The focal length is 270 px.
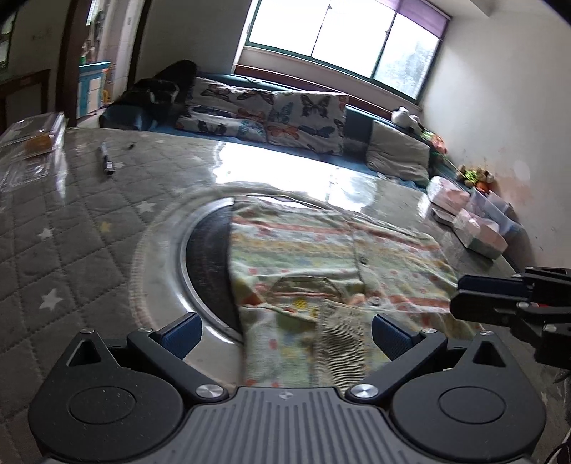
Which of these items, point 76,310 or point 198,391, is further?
point 76,310

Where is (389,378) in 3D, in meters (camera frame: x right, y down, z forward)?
(0.030, 0.037, 0.067)

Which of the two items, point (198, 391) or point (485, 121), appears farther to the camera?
point (485, 121)

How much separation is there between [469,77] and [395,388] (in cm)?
303.0

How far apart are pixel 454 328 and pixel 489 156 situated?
226.0 cm

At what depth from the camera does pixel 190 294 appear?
21.9 cm

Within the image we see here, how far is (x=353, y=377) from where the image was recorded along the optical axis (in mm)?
179

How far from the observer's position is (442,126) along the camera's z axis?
222.1 centimetres

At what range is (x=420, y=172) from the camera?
191.4 centimetres

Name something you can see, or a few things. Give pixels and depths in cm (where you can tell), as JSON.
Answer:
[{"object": "pen", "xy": [106, 161], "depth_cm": 32.4}, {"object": "dark inset disc", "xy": [211, 264], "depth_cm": 25.3}, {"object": "quilted grey cover", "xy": [71, 221], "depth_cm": 22.7}, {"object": "clear plastic box", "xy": [32, 143]}]

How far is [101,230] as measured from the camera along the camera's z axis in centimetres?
23.4

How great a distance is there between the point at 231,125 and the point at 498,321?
168.3 centimetres

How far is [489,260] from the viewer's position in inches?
18.83

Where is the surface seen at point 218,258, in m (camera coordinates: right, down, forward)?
(-0.070, 0.008, 0.262)

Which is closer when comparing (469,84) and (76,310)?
(76,310)

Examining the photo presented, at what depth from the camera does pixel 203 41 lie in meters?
1.438

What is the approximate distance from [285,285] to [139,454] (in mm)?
217

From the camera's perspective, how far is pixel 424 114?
2.490 m
